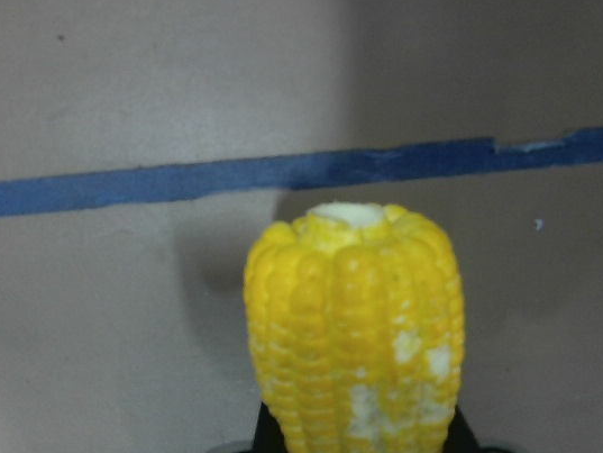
### Find the distance between the spot at 210,136 and the camera. Reply in plain English.
Somewhere near 142 millimeters.

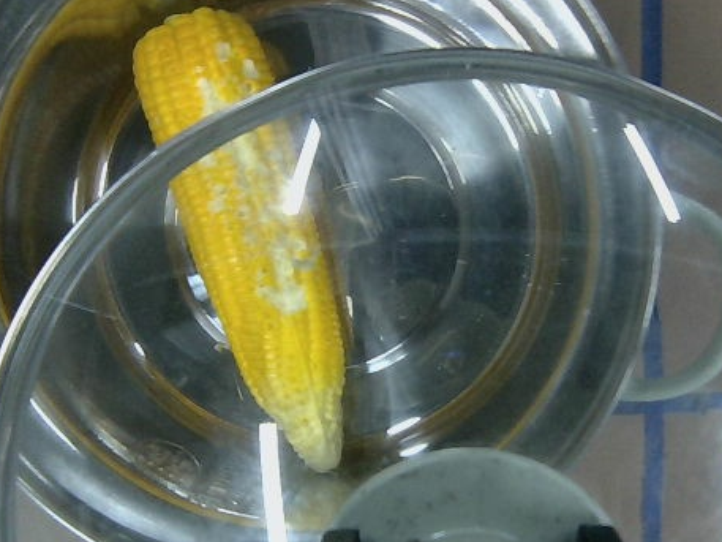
### Find the distance between the spot at 89,150 and the camera. Reply in plain English.
Somewhere near 300 millimeters.

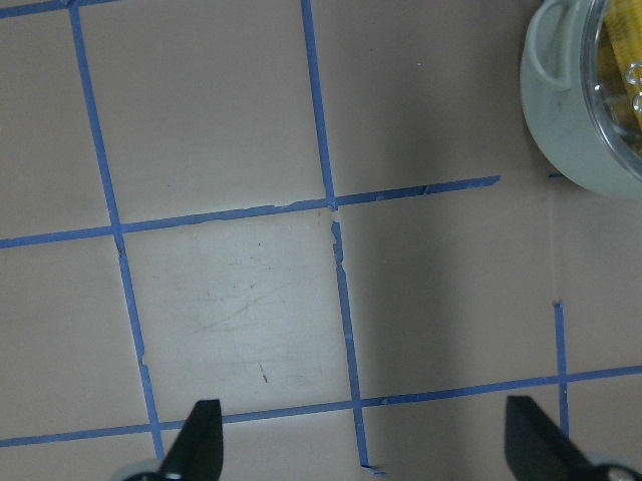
### Find the distance between the spot at 35,416 and the camera. Reply in plain English.
Somewhere near 546 millimeters.

